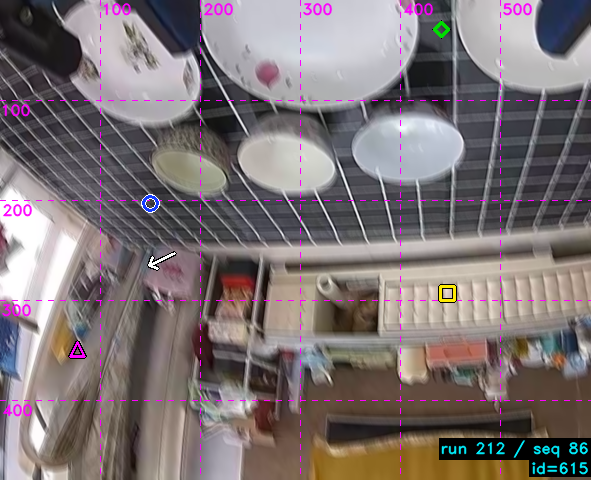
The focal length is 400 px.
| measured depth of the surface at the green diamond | 0.3 metres |
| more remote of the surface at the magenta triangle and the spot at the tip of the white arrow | the surface at the magenta triangle |
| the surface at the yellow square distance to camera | 1.7 metres |
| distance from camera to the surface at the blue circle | 0.7 metres |
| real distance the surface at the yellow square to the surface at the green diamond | 1.6 metres |
